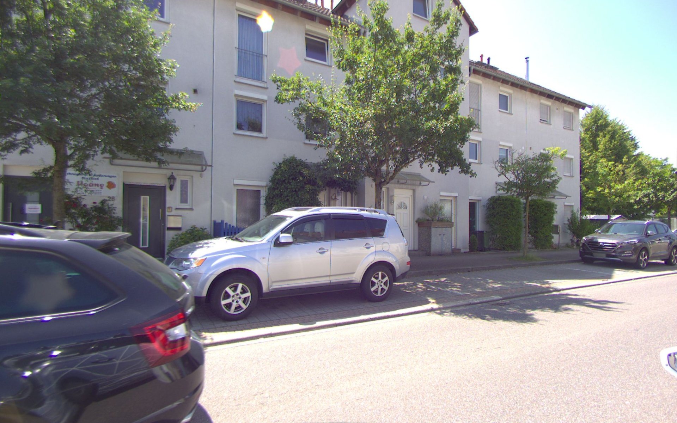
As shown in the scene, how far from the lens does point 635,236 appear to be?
1212cm

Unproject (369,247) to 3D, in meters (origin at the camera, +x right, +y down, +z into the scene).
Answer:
(0.51, 0.60, 6.38)

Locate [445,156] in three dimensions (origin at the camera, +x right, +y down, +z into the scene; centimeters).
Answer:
(277, -146, 919)

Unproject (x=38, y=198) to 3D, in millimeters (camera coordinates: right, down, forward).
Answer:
(-7582, -380, 8695)

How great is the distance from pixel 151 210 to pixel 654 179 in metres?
26.0

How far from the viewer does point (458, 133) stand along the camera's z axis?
819 centimetres

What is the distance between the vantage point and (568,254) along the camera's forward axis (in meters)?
14.1

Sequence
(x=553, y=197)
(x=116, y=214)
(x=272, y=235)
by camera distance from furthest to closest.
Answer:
(x=553, y=197) > (x=116, y=214) > (x=272, y=235)

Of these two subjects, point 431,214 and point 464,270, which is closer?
point 464,270

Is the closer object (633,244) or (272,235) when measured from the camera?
(272,235)

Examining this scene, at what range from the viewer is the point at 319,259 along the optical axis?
19.1ft

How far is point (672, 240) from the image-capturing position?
13570 mm

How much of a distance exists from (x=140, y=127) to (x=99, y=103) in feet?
2.64

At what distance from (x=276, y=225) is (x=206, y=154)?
6256 millimetres

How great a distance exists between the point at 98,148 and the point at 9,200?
482 centimetres

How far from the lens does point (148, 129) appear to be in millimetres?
6276

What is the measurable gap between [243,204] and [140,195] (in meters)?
2.91

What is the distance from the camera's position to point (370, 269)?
640 centimetres

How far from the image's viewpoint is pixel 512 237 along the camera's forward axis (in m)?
16.1

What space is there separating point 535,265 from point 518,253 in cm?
161

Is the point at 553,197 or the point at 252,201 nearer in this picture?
the point at 252,201

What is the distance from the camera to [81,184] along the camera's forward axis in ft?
29.4

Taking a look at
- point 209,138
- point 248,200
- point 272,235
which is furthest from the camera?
point 248,200
